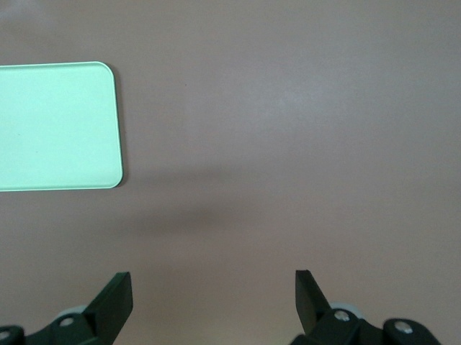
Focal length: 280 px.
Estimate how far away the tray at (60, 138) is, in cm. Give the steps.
Physical size ≈ 26.9 cm
Edges: (57, 63), (61, 189)
Size in pixels = √((61 − 57)² + (189 − 63)²) = 126 px
Depth = focal length × physical size ÷ size in pixels = 280 × 26.9 ÷ 126 = 59.8 cm
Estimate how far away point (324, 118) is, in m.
0.573
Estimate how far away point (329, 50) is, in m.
0.553
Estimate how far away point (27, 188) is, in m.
0.617
